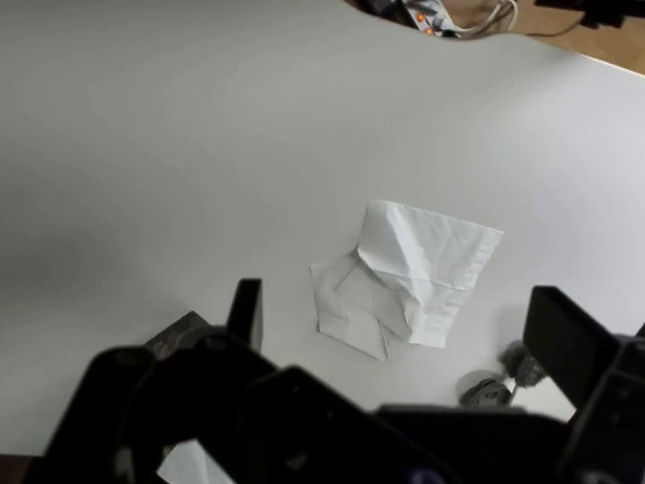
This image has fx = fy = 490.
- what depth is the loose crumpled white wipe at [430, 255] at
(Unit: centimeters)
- Roughly 71.5 centimeters from the viewpoint.
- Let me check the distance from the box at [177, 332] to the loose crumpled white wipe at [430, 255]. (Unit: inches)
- Around 14.6 inches, point to point.
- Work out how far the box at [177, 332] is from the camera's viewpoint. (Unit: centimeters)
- 67.2 centimeters from the camera.
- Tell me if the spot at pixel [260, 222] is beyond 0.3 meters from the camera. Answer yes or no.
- Yes
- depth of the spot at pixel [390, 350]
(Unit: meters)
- Roughly 0.797 meters.
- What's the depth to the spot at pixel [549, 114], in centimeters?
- Around 64.0 centimeters.
